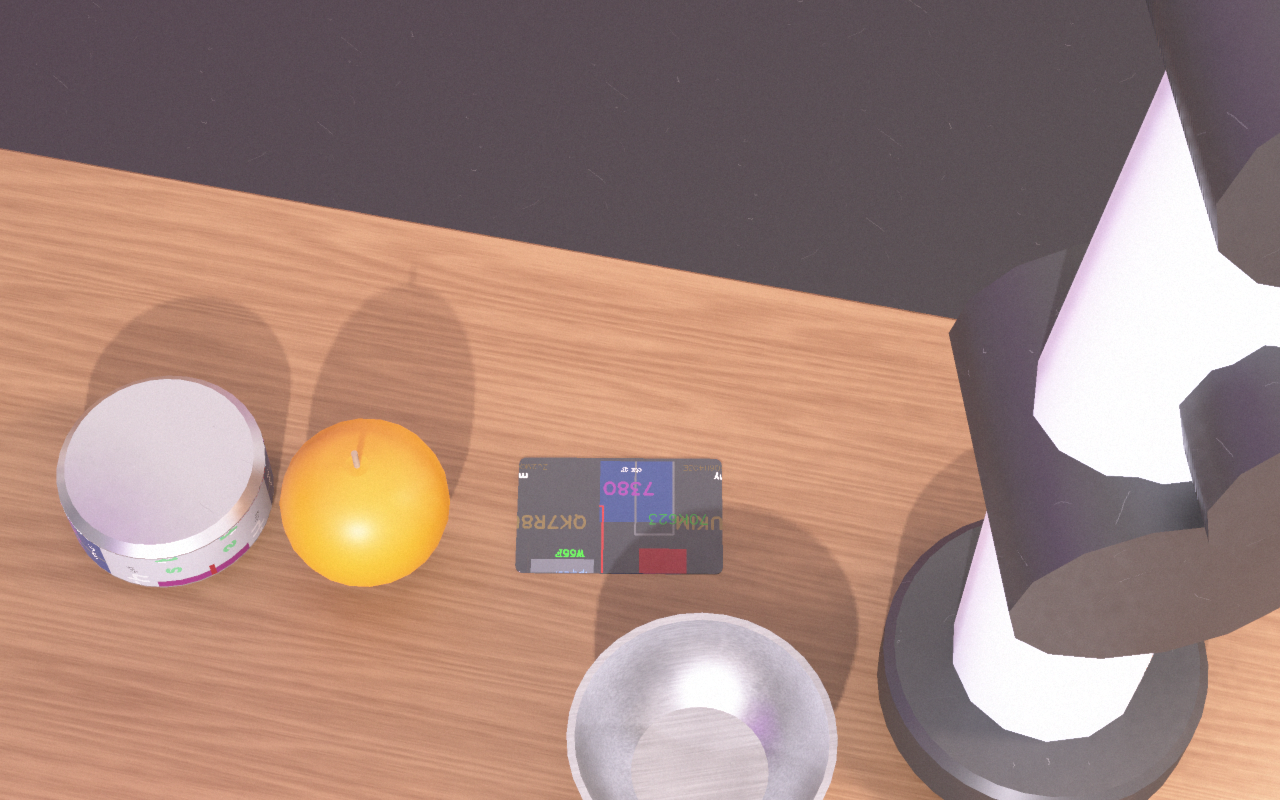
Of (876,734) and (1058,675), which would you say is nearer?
(1058,675)

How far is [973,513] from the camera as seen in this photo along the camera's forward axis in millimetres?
969

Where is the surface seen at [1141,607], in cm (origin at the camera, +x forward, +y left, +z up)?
(73.9, -16.1, -6.6)

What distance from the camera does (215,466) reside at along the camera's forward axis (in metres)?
0.940

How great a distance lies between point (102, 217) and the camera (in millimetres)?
1043

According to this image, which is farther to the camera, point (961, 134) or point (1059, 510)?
point (961, 134)

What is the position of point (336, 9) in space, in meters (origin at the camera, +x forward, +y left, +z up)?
(1.946, 0.256, 0.329)

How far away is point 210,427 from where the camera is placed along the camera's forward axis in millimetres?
949

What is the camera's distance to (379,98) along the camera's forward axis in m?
1.900

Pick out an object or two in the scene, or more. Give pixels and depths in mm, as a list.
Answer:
- can (166, 481): 937 mm

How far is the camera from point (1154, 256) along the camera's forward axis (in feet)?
2.045

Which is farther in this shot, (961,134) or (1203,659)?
(961,134)

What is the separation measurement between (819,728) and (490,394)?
0.706 feet

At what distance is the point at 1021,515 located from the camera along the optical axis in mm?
723

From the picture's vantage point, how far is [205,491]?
0.934m

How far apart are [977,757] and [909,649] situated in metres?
0.050

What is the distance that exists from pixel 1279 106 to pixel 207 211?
627mm

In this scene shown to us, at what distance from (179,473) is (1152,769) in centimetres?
40.2
